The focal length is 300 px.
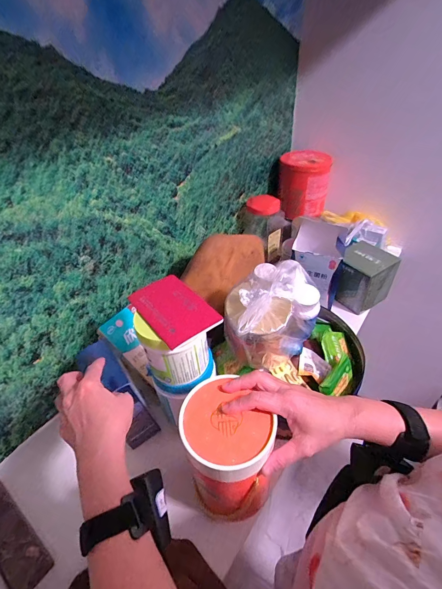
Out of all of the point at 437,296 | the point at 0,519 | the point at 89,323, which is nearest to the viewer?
the point at 0,519

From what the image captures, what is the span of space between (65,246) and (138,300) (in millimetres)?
167

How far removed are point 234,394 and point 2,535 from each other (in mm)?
373

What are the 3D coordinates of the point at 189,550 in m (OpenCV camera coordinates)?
(-0.042, 0.344, 0.402)

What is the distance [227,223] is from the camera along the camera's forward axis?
827 mm

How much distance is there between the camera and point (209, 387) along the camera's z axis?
0.383 m

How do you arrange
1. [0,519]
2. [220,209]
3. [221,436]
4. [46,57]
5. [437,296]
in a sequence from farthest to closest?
[437,296], [220,209], [0,519], [46,57], [221,436]

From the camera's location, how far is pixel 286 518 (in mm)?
1109

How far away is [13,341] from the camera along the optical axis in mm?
465

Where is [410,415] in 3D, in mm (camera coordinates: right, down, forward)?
(222, 142, 352)

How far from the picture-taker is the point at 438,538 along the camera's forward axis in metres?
0.192

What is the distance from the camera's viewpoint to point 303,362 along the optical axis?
530mm

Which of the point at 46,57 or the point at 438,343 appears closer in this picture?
the point at 46,57

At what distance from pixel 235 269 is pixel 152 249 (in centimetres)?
18.1

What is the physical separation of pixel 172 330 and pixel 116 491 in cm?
17.3

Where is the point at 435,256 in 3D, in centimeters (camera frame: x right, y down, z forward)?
(66.6, -11.8, 92.8)

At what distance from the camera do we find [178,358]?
15.71 inches

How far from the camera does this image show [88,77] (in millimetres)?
416

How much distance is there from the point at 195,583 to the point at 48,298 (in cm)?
44.9

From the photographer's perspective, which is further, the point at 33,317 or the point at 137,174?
the point at 137,174

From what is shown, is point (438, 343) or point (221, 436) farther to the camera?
point (438, 343)

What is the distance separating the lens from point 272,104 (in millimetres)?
788

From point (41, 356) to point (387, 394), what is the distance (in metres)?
1.240
